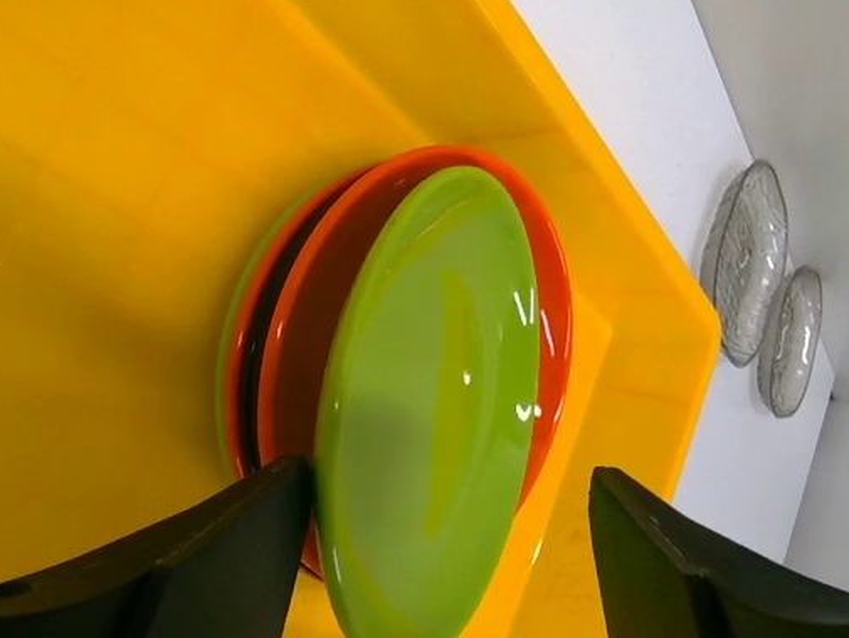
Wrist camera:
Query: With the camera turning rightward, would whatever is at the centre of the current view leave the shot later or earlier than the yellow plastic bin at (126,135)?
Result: later
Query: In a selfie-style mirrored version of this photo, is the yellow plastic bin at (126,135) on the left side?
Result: no
